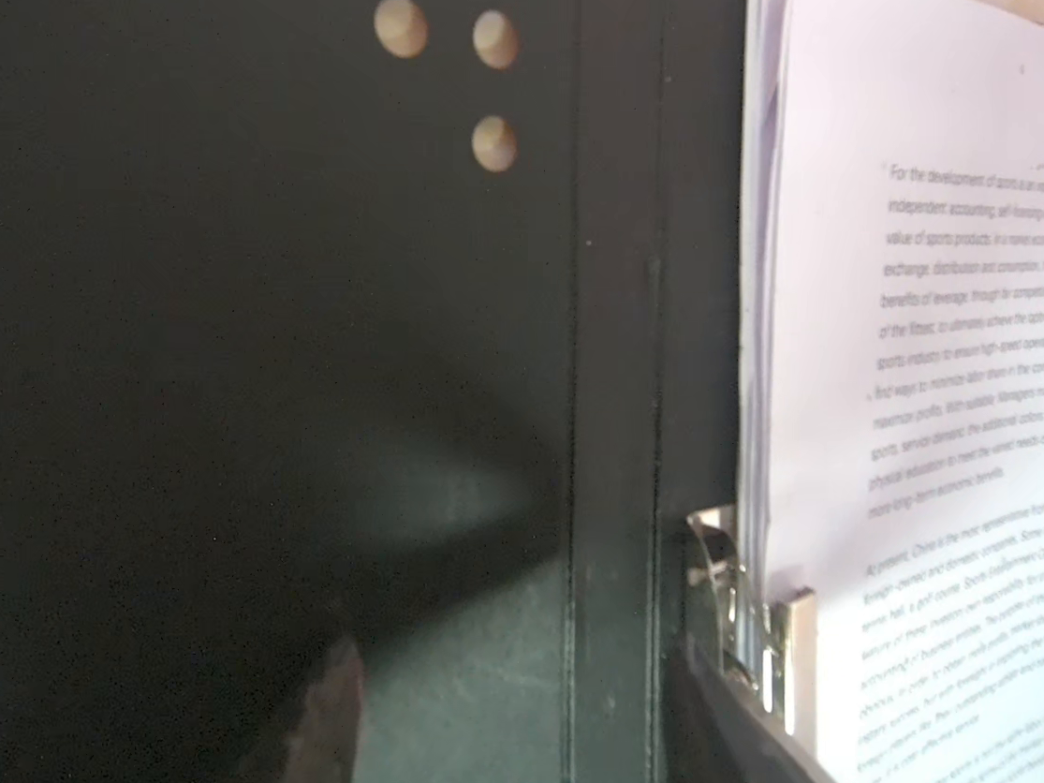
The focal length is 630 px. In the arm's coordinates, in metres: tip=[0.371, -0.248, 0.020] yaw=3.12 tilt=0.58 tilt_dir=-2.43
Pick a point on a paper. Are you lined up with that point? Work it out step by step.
Paper: pixel (1024, 186)
Going straight down, the gripper lands at: (472, 636)
Offset right in the image ≈ 0.154 m
Offset up in the image ≈ 0.074 m
Image right, in the arm's axes = (cos(yaw), sin(yaw)) = (cos(3.12), sin(3.12)) = (-1.000, 0.022)
Image up, in the arm's axes = (-sin(yaw), cos(yaw)) = (-0.022, -1.000)
Move = offset right * image right + offset up * image up = 0.154 * (-1.000, 0.022) + 0.074 * (-0.022, -1.000) = (-0.156, -0.071) m
Goal = tip + move = (0.371, -0.248) + (-0.156, -0.071) = (0.215, -0.319) m
Distance to move = sqrt((-0.156)^2 + (-0.071)^2) = 0.171 m
Lined up (within 0.02 m)? 0.171 >= 0.02, so no
